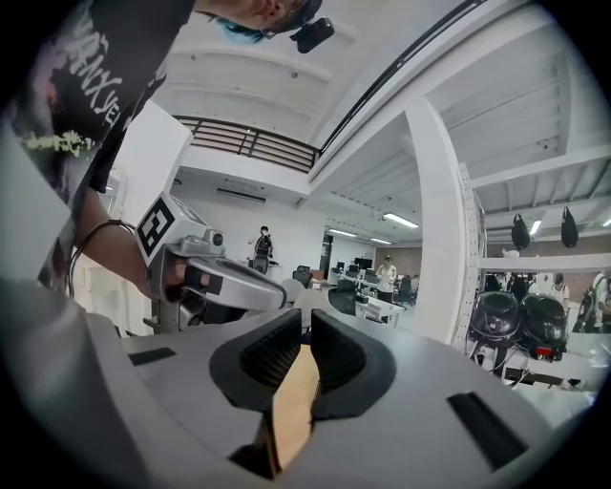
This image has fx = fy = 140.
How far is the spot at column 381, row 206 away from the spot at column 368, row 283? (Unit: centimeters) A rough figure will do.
240 centimeters
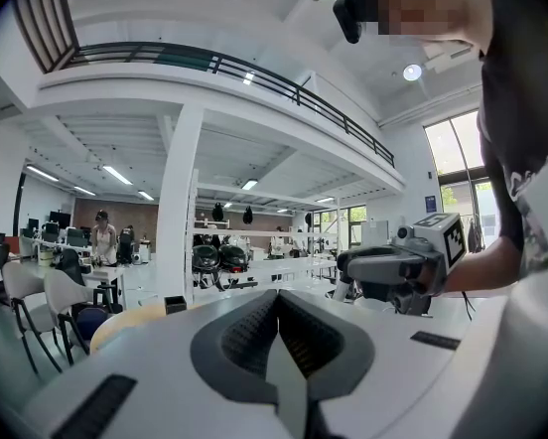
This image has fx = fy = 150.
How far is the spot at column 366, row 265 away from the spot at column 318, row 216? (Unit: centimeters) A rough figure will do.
665 centimeters
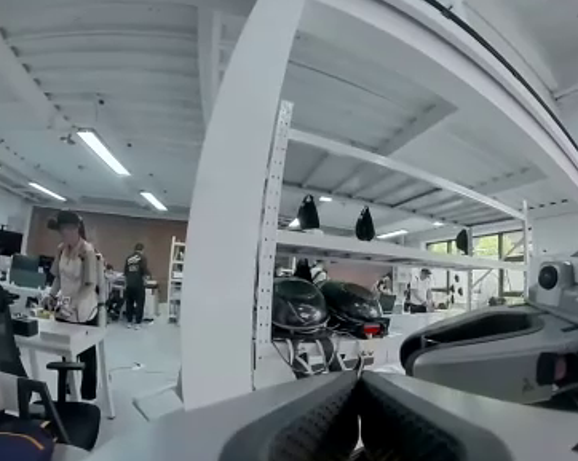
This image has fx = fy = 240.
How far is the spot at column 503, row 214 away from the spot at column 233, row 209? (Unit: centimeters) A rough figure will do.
186 centimeters
